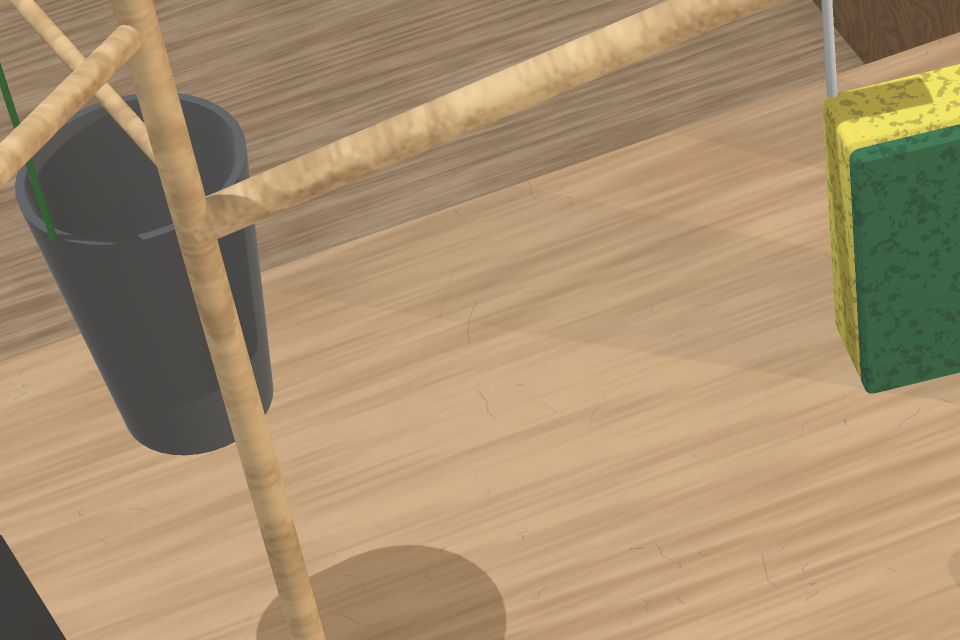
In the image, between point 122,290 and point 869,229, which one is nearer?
point 869,229

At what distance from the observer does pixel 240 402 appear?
0.771m

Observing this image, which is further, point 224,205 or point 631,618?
point 631,618

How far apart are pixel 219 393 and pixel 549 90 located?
21.9cm

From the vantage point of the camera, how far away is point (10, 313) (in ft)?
7.479

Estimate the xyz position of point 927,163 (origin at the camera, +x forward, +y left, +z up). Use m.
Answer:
(0.727, -0.122, 0.043)

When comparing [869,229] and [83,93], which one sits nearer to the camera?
[83,93]

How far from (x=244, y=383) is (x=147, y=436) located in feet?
0.478

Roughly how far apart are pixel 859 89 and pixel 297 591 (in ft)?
0.775

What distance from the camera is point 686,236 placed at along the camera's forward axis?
113.5 centimetres

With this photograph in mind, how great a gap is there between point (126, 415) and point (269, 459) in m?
0.127

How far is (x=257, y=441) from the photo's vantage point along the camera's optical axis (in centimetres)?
78.3

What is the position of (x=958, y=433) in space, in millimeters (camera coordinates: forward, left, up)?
(1032, -185, -44)

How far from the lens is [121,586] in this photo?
103.3 cm

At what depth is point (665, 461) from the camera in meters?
1.042

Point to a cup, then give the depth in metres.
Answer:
(146, 271), 0.836 metres

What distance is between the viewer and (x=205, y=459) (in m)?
1.077

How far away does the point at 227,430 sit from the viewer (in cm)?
90.2
